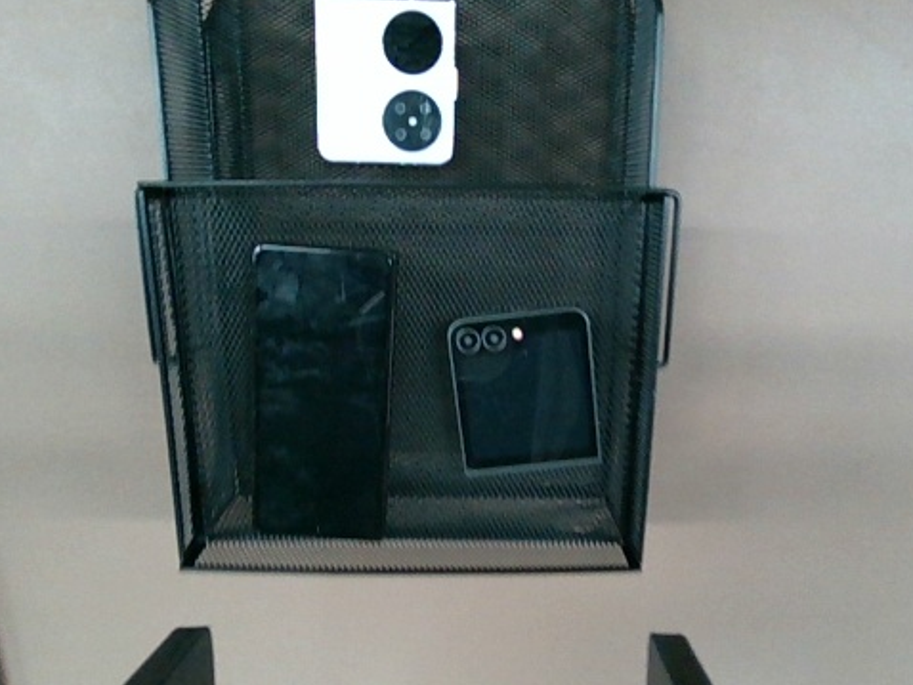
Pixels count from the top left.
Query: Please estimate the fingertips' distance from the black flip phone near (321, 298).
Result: 9.4 inches
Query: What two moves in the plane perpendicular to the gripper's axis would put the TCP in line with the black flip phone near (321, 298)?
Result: left 2.7 inches, up 3.0 inches
